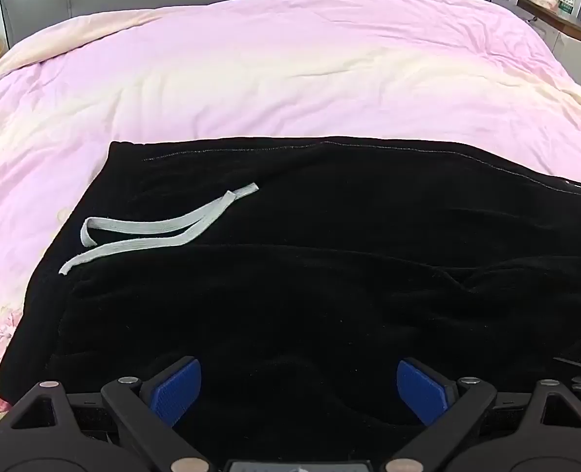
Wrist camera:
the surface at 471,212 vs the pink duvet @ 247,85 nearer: The surface at 471,212
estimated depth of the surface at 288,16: 80.0cm
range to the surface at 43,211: 41.9cm
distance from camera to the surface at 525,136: 55.6cm
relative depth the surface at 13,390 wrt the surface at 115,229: -14.1cm
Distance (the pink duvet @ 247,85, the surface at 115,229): 36.7cm
